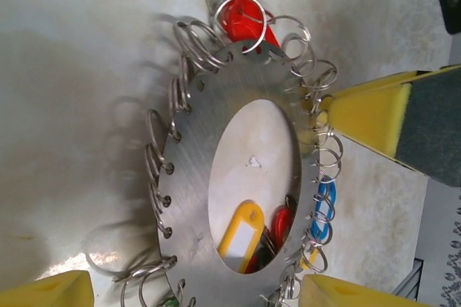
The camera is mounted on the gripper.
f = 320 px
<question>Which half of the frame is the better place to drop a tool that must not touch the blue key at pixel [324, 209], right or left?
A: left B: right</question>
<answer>A: left</answer>
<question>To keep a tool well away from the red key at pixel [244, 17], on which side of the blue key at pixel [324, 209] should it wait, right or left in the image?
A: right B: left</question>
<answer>A: right</answer>
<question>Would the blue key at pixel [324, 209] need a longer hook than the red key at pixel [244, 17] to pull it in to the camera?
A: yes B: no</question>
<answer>A: yes</answer>
